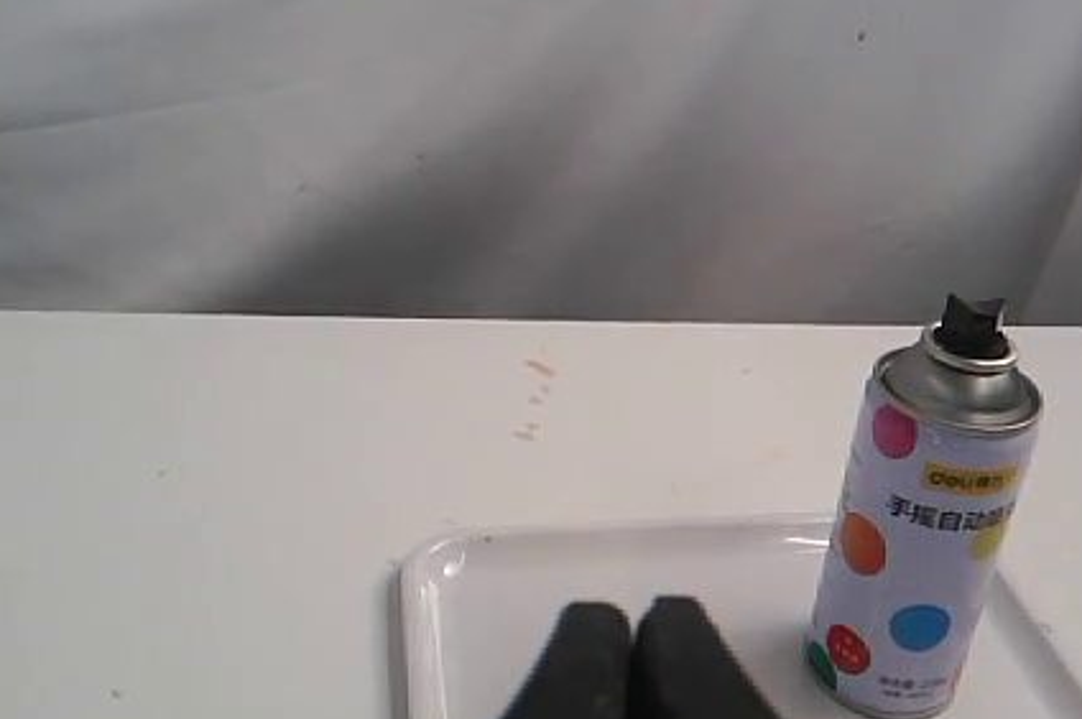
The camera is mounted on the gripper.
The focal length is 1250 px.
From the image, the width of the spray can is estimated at 59 mm.
